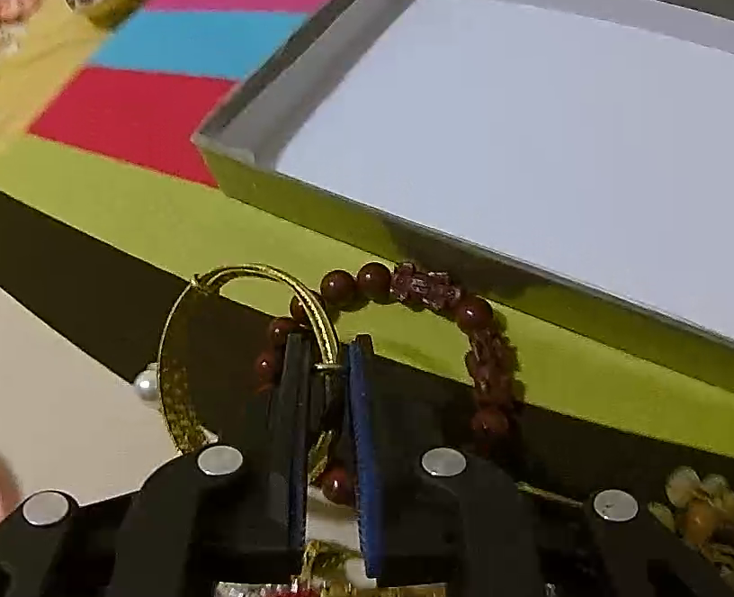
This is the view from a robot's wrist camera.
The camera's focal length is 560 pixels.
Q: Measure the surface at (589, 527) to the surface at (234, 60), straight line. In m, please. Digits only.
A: 0.288
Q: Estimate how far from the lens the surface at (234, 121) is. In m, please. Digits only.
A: 0.213
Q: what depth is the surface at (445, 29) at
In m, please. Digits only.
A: 0.254
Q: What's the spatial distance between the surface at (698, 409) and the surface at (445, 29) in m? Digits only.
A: 0.211
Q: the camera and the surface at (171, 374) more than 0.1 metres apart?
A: Yes
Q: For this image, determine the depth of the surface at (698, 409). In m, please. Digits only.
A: 0.142
